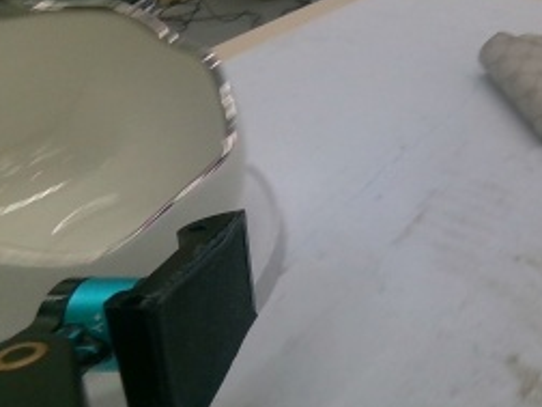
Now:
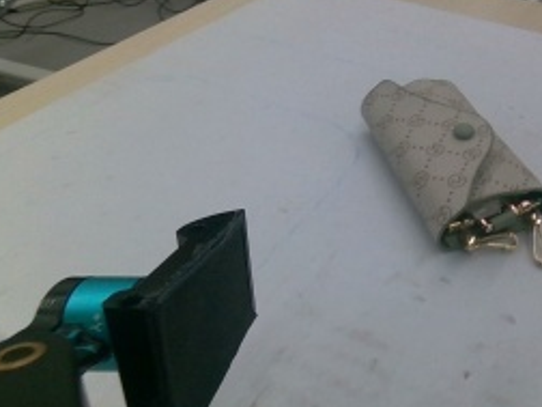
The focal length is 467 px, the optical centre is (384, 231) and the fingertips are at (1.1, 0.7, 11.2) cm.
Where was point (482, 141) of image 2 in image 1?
out of view
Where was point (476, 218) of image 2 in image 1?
out of view
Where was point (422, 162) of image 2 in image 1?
[532, 82]
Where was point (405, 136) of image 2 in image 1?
[517, 67]
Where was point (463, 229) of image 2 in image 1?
out of view
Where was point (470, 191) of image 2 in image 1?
out of view
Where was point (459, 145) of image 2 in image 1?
out of view
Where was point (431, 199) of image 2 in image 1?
[539, 103]
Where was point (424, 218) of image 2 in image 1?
[533, 121]
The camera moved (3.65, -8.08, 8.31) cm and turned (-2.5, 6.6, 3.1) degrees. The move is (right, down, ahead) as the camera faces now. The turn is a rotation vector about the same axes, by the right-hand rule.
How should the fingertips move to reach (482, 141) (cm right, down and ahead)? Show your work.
In image 1: out of view, so can't triangulate
Depth ≈ 21.8 cm
Right of the camera = (x - centre x) × depth / focal length = (482 - 384) × 21.8 / 467 = 4.6 cm
Down from the camera = (y - centre y) × depth / focal length = (141 - 231) × 21.8 / 467 = -4.2 cm
Offset = (right, down, depth) - fingertips = (4.6, -4.2, 21.8) - (1.1, 0.7, 11.2) = (3.5, -4.9, 10.6) cm
Between the fingers? no
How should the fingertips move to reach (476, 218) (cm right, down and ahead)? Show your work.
In image 1: out of view, so can't triangulate
Depth ≈ 21.0 cm
Right of the camera = (x - centre x) × depth / focal length = (476 - 384) × 21.0 / 467 = 4.1 cm
Down from the camera = (y - centre y) × depth / focal length = (218 - 231) × 21.0 / 467 = -0.6 cm
Offset = (right, down, depth) - fingertips = (4.1, -0.6, 21.0) - (1.1, 0.7, 11.2) = (3.0, -1.3, 9.8) cm
Between the fingers? no
